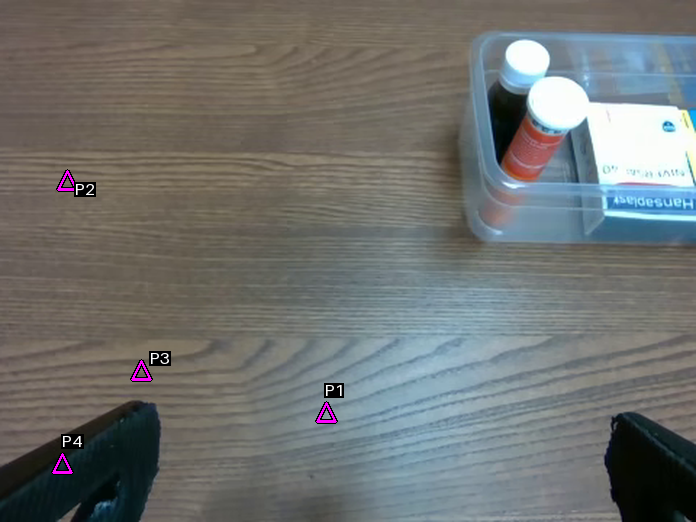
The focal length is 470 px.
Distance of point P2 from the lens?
39.8 centimeters
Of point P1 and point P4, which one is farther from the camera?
Point P1
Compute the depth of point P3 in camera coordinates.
34.0 centimeters
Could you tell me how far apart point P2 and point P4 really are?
38.8 centimeters
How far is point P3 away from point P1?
13.4 centimeters
